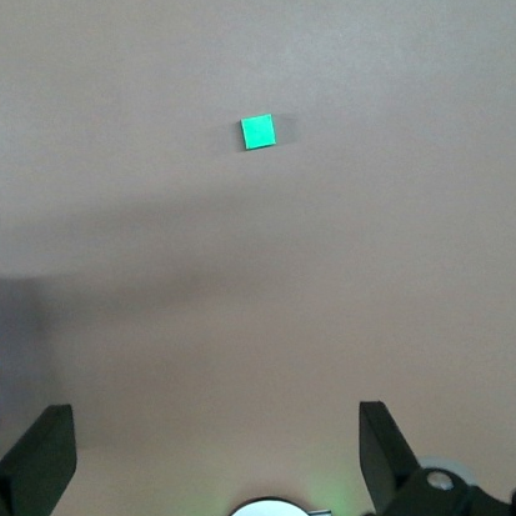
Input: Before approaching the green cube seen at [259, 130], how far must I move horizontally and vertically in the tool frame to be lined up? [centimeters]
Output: It's 3 cm to the right and 14 cm up.
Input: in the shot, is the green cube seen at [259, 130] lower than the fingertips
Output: No.
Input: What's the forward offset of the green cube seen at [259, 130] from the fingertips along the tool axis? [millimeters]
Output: 425 mm from the fingertips.
